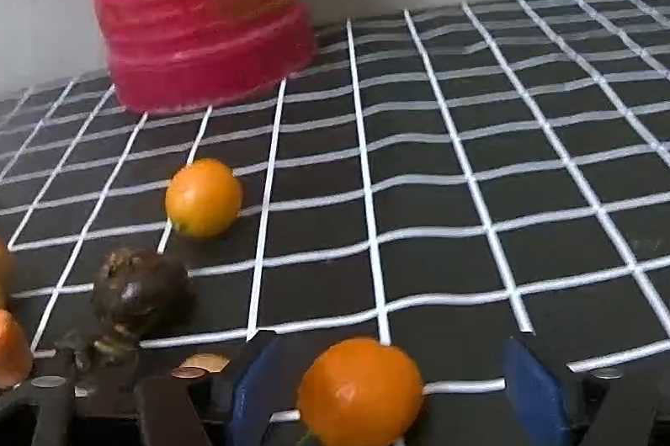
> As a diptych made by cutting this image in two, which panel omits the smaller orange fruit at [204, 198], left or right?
right
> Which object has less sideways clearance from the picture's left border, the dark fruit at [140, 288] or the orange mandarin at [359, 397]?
the dark fruit
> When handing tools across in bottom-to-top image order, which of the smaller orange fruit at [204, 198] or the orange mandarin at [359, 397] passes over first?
the orange mandarin
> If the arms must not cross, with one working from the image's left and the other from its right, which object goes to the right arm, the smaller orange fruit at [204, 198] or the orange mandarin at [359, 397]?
the orange mandarin
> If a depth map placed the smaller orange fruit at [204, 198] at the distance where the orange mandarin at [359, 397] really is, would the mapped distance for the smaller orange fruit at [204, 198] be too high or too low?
too low
